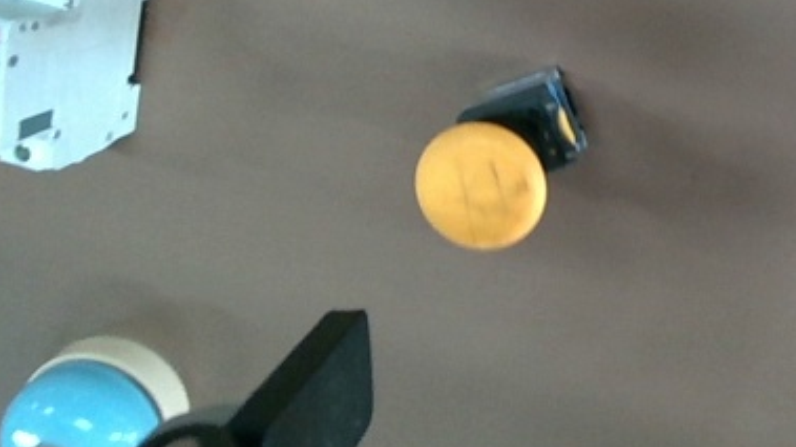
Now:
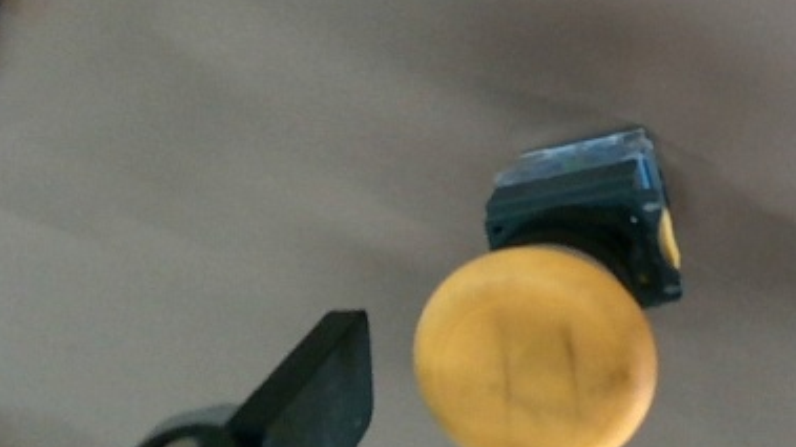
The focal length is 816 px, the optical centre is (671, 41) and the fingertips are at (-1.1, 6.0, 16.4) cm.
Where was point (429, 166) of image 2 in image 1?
[425, 109]
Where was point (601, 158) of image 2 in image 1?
[528, 85]
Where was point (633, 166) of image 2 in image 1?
[544, 86]
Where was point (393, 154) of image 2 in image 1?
[402, 103]
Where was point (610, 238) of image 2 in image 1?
[527, 127]
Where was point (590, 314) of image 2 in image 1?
[503, 152]
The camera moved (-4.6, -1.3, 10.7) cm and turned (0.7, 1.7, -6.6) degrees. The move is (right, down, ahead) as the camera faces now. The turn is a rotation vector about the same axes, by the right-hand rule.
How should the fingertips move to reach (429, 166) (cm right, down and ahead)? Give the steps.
Same point in image 1: (425, 109)
Lens distortion: small
With the camera's turn undone = (425, 109) rotated by (-0.7, -1.7, 6.6) degrees = (391, 89)
Parallax in y = 89 - 166 = -77 px
Pixels from centre = 89 - 41 = 48 px
Depth = (focal length * move down - pixels from centre * move ahead) / parallax = (816 * (-1.3) - 48 * 10.7) / (-77) = (-1060.8 - 513.6) / (-77) = -1574.4 / (-77) = 20.4 cm
Right of the camera = (x - centre x) * depth / focal length = (429 - 671) * 20.4 / 816 = -6.0 cm
Down from the camera = (y - centre y) * depth / focal length = (166 - 41) * 20.4 / 816 = 3.1 cm
Offset = (right, down, depth) - fingertips = (-6.0, 3.1, 20.4) - (-1.1, 6.0, 16.4) = (-4.9, -2.9, 4.0) cm
Between the fingers? no
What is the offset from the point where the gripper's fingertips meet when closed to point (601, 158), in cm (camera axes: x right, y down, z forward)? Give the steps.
Same point in image 1: (528, 85)
Lens distortion: small
With the camera's turn undone = (528, 85) rotated by (-0.7, -1.7, 6.6) degrees = (498, 77)
Parallax in x = 498 - 601 = -103 px
Pixels from centre = 498 - 671 = -173 px
Depth = (focal length * move right - pixels from centre * move ahead) / parallax = (816 * (-4.6) - (-173) * 10.7) / (-103) = (-3753.6 - (-1851.1)) / (-103) = -1902.5 / (-103) = 18.5 cm
Right of the camera = (x - centre x) * depth / focal length = (601 - 671) * 18.5 / 816 = -1.6 cm
Down from the camera = (y - centre y) * depth / focal length = (158 - 41) * 18.5 / 816 = 2.7 cm
Offset = (right, down, depth) - fingertips = (-1.6, 2.7, 18.5) - (-1.1, 6.0, 16.4) = (-0.5, -3.3, 2.1) cm
Between the fingers? no
